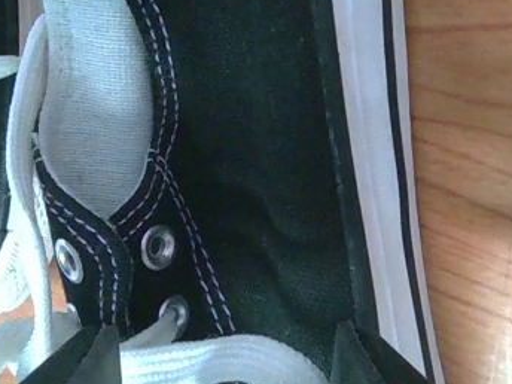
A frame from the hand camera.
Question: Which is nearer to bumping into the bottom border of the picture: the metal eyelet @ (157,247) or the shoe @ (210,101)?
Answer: The metal eyelet

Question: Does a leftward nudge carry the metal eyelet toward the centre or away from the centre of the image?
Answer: Away from the centre

